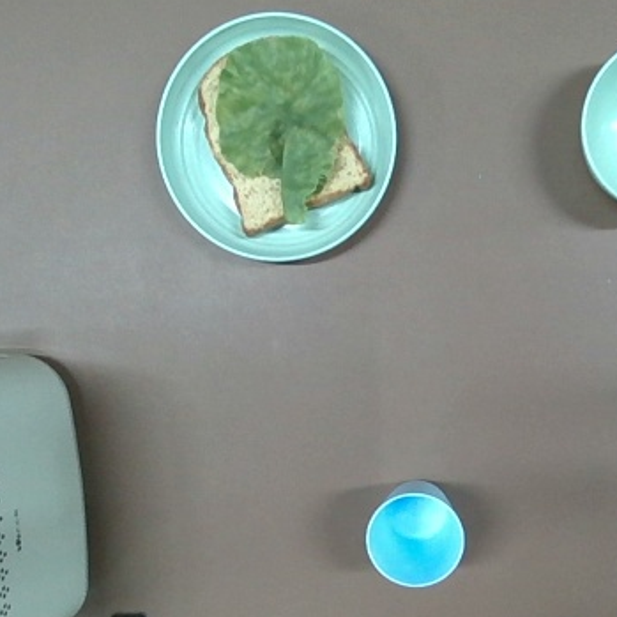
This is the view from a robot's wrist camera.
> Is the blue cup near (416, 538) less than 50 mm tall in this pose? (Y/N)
N
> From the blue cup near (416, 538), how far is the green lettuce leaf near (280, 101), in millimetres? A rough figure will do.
382
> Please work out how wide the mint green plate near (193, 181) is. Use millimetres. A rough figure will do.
198
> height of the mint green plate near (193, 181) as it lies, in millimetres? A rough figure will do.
21
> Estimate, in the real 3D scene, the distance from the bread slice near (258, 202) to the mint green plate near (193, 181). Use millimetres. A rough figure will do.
61
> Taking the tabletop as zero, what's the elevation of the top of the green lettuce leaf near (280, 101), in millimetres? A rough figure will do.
38
